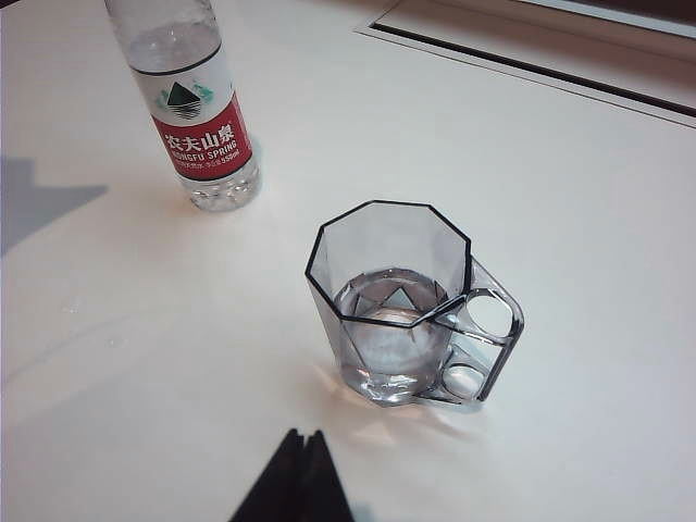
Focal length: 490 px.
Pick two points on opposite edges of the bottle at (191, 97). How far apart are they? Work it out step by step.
Actual span ≈ 5.7 cm
Edges: (150, 111), (231, 84)
Apparent span = √((231 − 150)² + (111 − 84)²) = 85 px
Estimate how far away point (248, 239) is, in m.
0.389
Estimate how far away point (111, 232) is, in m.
0.404
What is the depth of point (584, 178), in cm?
40.8
